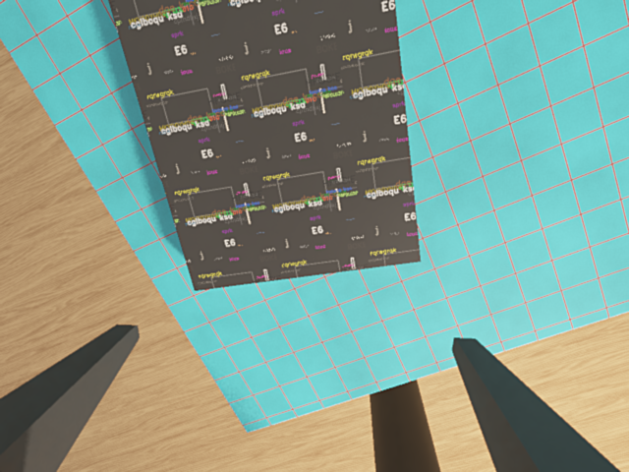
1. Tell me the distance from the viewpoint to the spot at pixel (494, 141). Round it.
about 25 centimeters
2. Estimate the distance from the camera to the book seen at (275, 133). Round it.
about 24 centimeters
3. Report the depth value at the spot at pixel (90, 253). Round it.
about 125 centimeters
